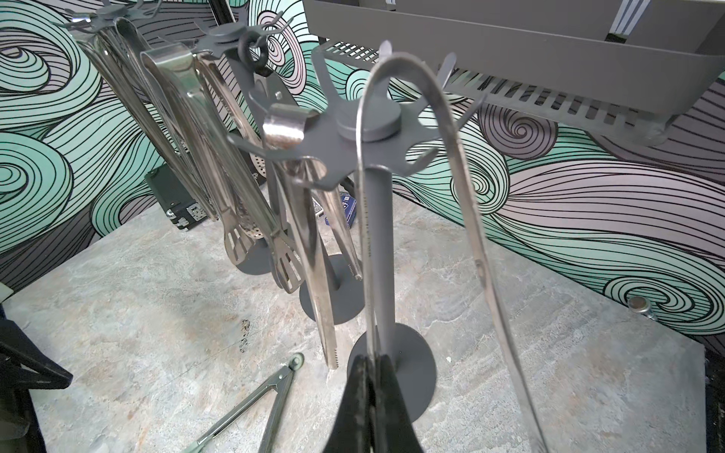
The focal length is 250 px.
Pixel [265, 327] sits 46.7 cm from the camera.
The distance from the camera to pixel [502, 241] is 54.8 cm.
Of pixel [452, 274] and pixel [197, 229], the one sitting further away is pixel [197, 229].
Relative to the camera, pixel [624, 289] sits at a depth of 43.8 cm.
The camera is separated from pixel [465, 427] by 36.8 cm.
